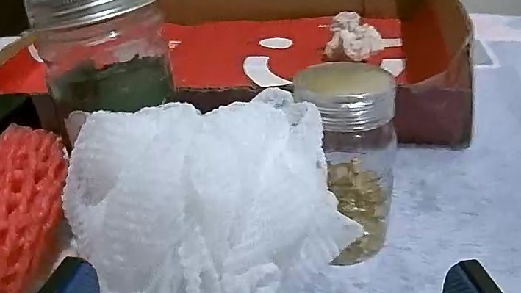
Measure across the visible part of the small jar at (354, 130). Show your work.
Physical span ≈ 8.3 cm
Edge pixels: (338, 62), (382, 247)
Span in the image = √((382 - 338)² + (247 - 62)²) = 190 px
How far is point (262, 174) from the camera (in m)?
0.126
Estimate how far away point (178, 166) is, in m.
0.119
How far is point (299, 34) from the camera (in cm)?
45.3
